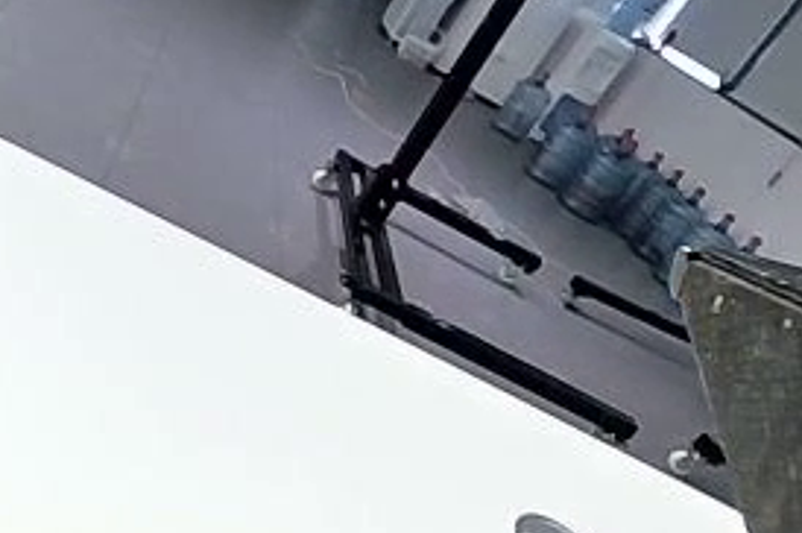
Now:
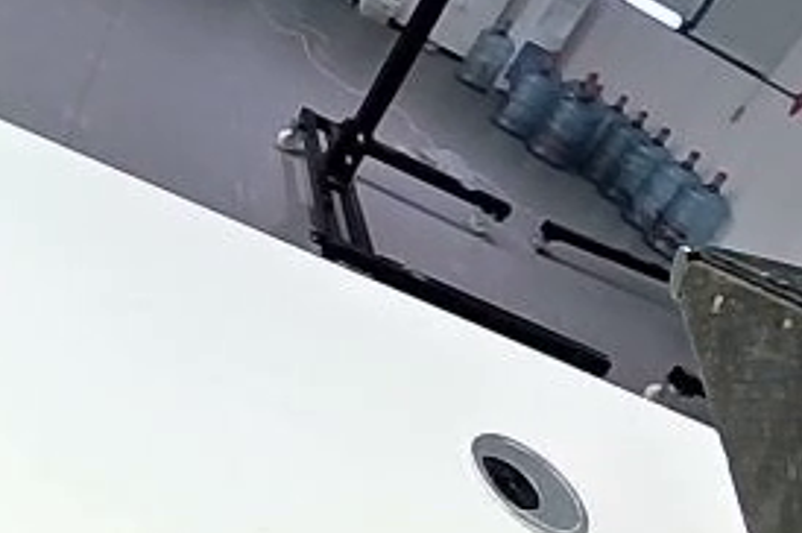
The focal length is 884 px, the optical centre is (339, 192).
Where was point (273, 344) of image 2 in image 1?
[329, 413]
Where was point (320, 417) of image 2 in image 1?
[372, 490]
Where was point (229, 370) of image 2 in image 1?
[289, 439]
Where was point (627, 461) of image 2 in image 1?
out of view
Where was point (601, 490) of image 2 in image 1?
out of view
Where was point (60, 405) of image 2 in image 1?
[138, 469]
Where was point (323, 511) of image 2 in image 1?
out of view
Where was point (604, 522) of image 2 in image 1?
out of view
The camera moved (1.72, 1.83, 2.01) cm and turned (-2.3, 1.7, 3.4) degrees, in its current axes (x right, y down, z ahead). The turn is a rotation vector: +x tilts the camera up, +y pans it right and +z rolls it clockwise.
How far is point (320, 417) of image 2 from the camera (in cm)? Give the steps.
Match in image 1: (372, 490)
Lens distortion: small
With the camera's turn undone = (372, 490) rotated by (2.3, -1.7, -3.4) degrees = (362, 449)
Parallax in x = 362 − 320 = 42 px
Pixels from centre = 362 − 339 = 23 px
Depth = (focal length × move right − pixels from centre × move ahead) ÷ parallax = (884 × 1.72 − 23 × 2.01) ÷ 42 = (1520.48 − 46.23) ÷ 42 = 1474.25 ÷ 42 = 35.1 cm
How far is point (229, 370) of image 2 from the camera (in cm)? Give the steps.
Match in image 1: (289, 439)
Lens distortion: small
With the camera's turn undone = (289, 439) rotated by (2.3, -1.7, -3.4) degrees = (277, 405)
Parallax in x = 277 − 229 = 48 px
Pixels from centre = 277 − 339 = -62 px
Depth = (focal length × move right − pixels from centre × move ahead) ÷ parallax = (884 × 1.72 − (-62) × 2.01) ÷ 48 = (1520.48 − (-124.62)) ÷ 48 = 1645.1 ÷ 48 = 34.3 cm
